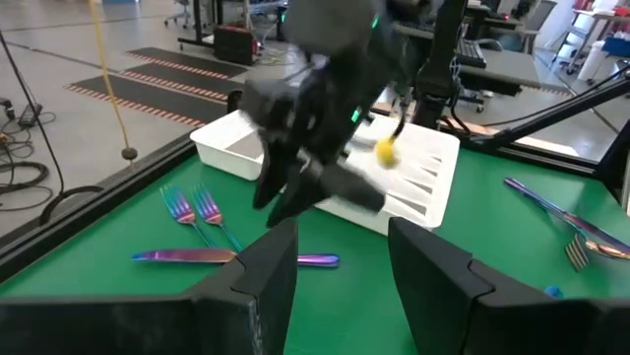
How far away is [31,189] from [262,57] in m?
3.10

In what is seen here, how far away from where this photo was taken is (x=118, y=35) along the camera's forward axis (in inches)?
181.95

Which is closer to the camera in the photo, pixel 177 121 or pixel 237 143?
pixel 237 143

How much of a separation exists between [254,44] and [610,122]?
4120 mm

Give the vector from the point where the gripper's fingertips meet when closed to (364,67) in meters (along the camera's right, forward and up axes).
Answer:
(0.024, 0.124, 0.102)

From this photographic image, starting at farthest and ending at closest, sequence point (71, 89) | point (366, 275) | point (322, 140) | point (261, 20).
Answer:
point (261, 20) → point (71, 89) → point (366, 275) → point (322, 140)

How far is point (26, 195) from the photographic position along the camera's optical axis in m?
1.74

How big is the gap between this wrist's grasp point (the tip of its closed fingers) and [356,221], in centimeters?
34.9

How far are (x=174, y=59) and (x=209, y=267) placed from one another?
14.189 feet

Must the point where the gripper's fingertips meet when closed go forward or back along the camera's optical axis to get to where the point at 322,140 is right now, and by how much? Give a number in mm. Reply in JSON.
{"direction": "forward", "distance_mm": 171}

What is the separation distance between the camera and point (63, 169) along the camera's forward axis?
194.6 cm

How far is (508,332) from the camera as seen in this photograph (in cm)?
5.1

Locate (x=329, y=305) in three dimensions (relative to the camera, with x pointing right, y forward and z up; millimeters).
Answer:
(13, 345, -135)

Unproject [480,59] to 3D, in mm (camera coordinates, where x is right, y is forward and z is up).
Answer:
(593, 1150, 439)

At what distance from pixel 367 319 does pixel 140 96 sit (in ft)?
10.77

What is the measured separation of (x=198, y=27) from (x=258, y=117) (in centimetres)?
484.8

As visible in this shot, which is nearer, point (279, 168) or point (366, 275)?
point (279, 168)

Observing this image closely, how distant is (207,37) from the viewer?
4567mm

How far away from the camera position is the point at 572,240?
1.590 ft

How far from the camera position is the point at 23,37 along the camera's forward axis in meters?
3.98

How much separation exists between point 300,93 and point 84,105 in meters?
3.19

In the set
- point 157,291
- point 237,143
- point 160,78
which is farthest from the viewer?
point 160,78

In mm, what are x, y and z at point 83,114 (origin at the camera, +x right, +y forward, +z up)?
(-1887, 2542, 529)

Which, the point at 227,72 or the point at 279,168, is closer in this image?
the point at 279,168

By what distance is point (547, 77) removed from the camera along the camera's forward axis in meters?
4.61

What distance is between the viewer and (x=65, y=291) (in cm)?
32.0

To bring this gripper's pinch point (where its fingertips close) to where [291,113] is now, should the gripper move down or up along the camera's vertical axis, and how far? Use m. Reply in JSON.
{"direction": "up", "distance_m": 0.073}
